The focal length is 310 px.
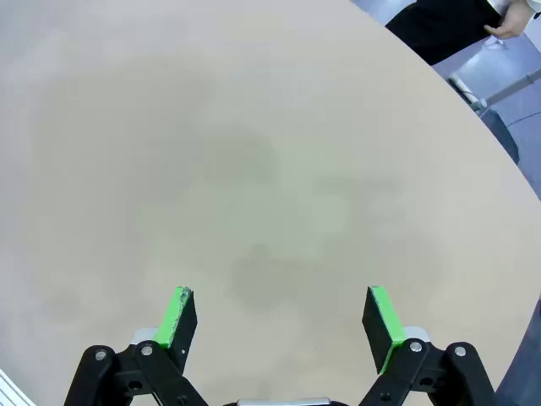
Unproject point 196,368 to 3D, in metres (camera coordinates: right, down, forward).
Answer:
(-0.065, 0.138, 0.232)

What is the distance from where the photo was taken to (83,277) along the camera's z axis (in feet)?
0.738

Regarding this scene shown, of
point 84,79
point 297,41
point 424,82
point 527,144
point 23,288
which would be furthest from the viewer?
point 527,144

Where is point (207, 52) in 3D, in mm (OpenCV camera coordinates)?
(-63, -152, 266)

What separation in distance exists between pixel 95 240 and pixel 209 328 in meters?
0.124

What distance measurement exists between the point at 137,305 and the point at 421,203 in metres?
0.285

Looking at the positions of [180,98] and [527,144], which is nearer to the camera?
[180,98]

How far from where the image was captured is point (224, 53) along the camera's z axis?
0.269 meters

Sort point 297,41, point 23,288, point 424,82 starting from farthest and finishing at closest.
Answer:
point 424,82 > point 297,41 > point 23,288

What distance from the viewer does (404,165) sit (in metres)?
0.287

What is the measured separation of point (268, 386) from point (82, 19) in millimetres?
429

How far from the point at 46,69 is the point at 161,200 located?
20.3cm

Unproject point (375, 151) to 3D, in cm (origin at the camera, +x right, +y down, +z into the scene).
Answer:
(10.1, -5.5, 28.3)

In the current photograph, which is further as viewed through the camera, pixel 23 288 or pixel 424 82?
pixel 424 82

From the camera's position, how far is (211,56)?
0.267 metres

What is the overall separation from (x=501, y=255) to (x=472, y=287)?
6.8cm

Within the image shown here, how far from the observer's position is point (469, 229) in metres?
0.294

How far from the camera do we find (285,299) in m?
0.252

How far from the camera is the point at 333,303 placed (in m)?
0.258

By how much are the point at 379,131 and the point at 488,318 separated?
26.3 centimetres

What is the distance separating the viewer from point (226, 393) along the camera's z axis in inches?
9.18

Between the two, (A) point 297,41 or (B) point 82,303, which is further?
(A) point 297,41

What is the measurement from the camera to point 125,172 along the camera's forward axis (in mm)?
242
